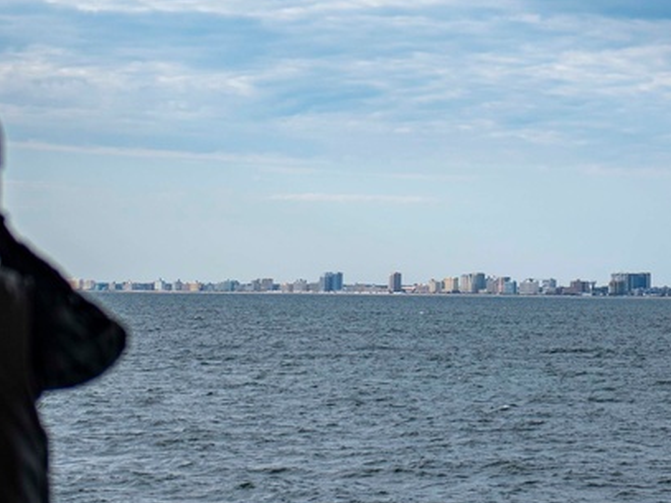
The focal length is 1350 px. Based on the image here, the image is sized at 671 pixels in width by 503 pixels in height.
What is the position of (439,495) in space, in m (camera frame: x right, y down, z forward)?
(2.68, 6.27, 35.30)

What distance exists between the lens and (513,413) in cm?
5999

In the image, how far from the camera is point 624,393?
235ft

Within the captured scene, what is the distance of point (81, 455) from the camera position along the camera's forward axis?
1716 inches

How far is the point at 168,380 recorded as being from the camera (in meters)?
80.3

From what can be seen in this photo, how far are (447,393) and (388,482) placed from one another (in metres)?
33.8

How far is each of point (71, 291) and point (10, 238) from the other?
207 mm

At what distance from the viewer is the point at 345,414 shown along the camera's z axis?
192ft

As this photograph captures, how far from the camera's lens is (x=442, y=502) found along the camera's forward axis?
34200 millimetres

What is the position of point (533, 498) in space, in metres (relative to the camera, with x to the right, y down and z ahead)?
(5.05, 6.29, 34.86)

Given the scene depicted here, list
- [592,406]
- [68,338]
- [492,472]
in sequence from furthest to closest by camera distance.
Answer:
1. [592,406]
2. [492,472]
3. [68,338]

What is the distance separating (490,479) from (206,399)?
29640 mm

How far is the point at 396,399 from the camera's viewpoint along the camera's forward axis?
66.7 m

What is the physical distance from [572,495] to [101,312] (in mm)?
33919

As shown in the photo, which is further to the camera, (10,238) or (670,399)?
(670,399)

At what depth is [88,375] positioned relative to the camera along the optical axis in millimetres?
2981

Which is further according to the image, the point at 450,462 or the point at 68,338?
the point at 450,462

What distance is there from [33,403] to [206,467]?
3872cm

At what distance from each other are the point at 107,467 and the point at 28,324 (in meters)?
39.0

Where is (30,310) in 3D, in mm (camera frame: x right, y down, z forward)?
(-628, 121, 2821)

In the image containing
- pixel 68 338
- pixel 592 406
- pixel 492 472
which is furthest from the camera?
pixel 592 406

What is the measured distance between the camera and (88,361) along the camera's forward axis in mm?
2928

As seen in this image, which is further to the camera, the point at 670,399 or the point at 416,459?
the point at 670,399
